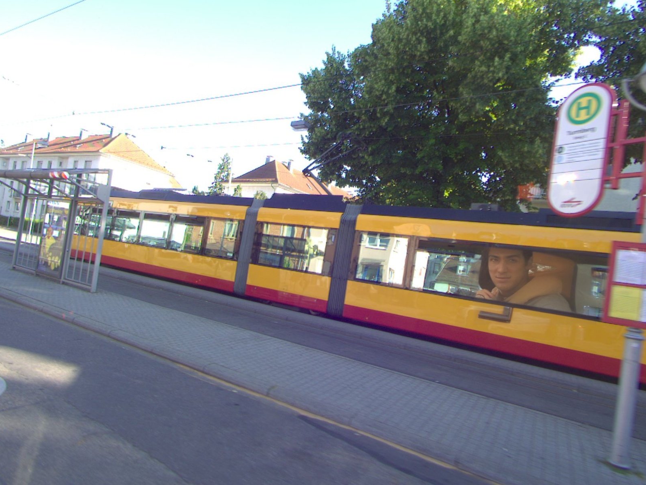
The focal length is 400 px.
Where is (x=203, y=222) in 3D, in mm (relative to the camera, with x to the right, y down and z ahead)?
(-5110, -828, 16783)

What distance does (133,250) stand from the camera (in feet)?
50.1

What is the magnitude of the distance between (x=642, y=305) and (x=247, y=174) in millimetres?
54613

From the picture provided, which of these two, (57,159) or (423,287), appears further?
(57,159)

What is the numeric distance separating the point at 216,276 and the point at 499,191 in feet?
34.6

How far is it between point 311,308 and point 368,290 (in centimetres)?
177

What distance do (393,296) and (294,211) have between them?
3890 millimetres

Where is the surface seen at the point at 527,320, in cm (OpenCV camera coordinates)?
(435, 159, 861)

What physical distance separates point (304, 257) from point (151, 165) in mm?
45710

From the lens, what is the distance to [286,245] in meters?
14.8

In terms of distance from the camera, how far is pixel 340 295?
10.8m

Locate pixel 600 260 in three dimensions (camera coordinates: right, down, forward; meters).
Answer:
(6.73, 0.42, 9.97)

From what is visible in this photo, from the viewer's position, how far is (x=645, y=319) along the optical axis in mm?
3707

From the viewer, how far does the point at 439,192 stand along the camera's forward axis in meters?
15.9

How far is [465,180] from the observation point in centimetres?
1435

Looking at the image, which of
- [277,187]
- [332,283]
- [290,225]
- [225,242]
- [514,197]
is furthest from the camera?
[277,187]

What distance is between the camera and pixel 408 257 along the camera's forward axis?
391 inches

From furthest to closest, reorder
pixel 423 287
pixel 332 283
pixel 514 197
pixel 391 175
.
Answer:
pixel 391 175, pixel 514 197, pixel 332 283, pixel 423 287

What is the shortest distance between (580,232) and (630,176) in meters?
4.99

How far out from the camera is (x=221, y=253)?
516 inches

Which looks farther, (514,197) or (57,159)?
(57,159)

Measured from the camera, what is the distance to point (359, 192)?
56.4 ft

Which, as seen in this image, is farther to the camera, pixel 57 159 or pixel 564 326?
pixel 57 159
